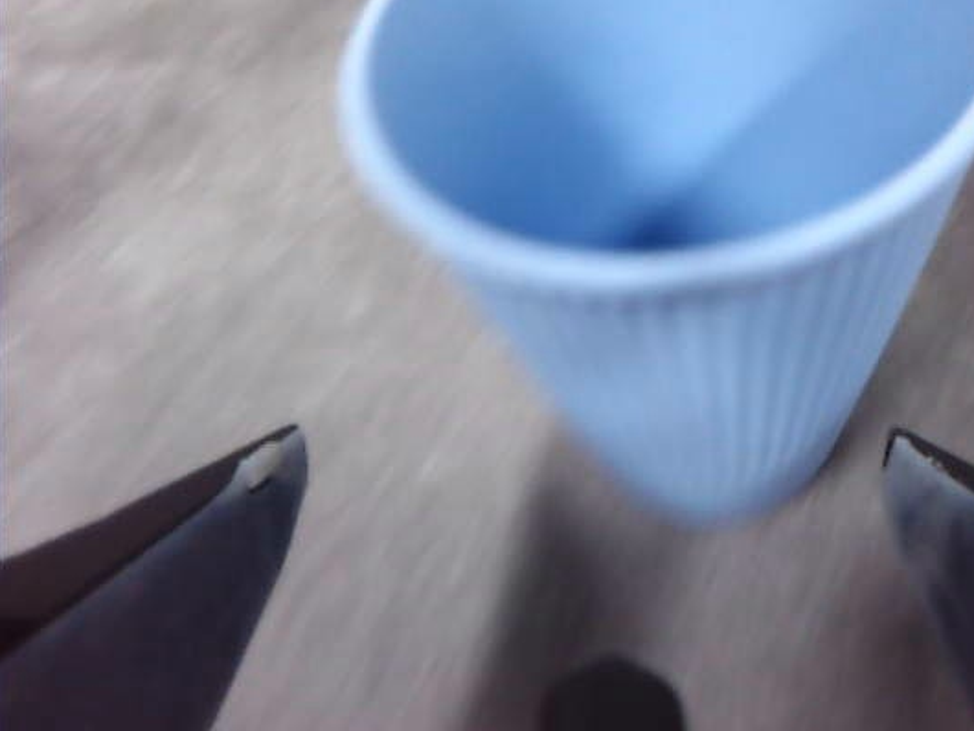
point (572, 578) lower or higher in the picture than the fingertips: Lower
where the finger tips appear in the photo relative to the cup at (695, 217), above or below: Below
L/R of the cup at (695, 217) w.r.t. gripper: Right
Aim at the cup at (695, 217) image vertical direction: Up
